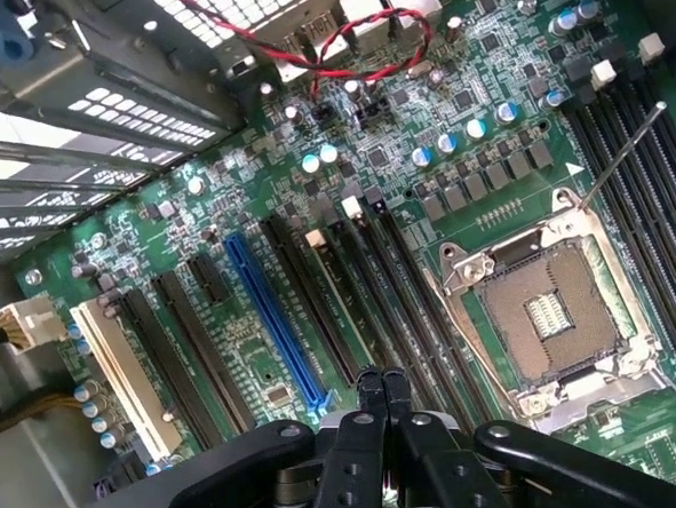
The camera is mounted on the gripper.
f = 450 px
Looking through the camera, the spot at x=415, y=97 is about 20.3 cm away.
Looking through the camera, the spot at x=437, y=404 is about 21.5 cm away.
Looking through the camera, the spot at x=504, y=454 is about 9.6 cm away.
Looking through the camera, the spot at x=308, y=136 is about 21.0 cm away.
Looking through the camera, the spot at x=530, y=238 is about 20.3 cm away.
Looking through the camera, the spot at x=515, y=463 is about 9.4 cm away.
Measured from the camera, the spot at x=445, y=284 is 20.9 cm away.
